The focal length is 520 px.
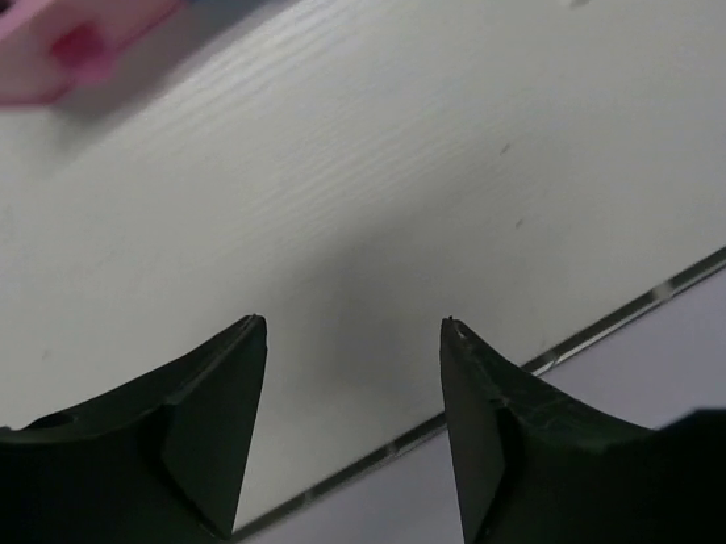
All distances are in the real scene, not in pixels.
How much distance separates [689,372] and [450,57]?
204 mm

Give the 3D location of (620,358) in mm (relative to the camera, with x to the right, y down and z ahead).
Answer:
(132, 44, 262)

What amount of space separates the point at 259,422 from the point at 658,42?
0.834 feet

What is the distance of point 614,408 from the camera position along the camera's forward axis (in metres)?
0.270

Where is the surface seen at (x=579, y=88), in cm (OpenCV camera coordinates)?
(9.4, -8.0, 22.3)

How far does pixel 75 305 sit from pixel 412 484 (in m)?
0.190

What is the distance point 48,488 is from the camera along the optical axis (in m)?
0.053

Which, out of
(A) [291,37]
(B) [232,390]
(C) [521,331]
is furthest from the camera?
(C) [521,331]

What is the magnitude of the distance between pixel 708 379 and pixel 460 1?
22.8cm

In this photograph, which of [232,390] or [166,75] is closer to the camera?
[232,390]

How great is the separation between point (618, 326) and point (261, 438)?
0.190 m

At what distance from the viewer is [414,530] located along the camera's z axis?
284 mm

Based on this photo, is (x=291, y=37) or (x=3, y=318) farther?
(x=3, y=318)

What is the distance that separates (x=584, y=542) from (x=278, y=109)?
19.7 cm

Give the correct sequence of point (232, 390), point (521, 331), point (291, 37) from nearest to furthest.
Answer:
point (232, 390) → point (291, 37) → point (521, 331)

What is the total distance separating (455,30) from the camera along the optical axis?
0.695 feet

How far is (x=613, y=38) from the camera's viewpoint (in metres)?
0.217

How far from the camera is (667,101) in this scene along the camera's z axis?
0.227 m

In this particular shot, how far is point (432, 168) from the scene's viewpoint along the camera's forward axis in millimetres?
228

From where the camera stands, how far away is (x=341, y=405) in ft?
0.858

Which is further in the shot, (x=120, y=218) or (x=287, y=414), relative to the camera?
(x=287, y=414)

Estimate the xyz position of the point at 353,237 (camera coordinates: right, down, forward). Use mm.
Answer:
(-4, -16, 235)

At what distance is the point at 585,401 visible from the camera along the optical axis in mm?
267
